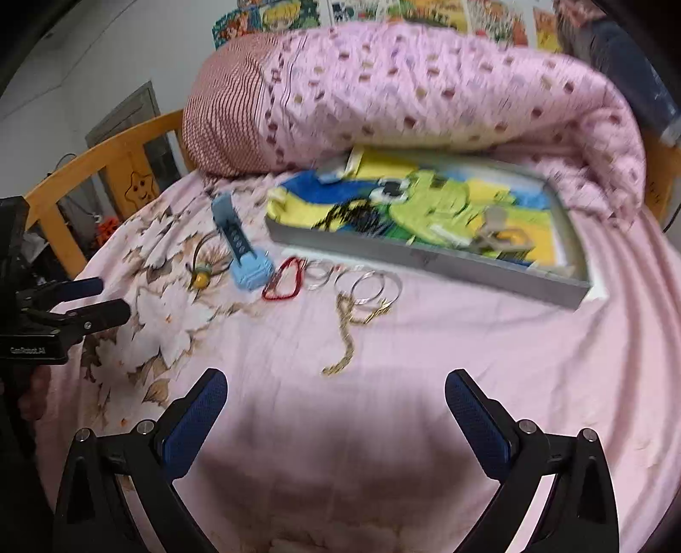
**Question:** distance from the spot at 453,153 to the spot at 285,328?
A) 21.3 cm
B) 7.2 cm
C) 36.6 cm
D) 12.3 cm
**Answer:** C

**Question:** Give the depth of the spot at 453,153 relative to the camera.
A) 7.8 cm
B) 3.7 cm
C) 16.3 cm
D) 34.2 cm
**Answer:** D

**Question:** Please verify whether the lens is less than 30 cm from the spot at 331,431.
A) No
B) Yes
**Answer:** B

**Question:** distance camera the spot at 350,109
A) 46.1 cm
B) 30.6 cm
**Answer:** B

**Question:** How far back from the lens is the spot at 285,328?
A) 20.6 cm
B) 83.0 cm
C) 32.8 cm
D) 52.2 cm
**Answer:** A

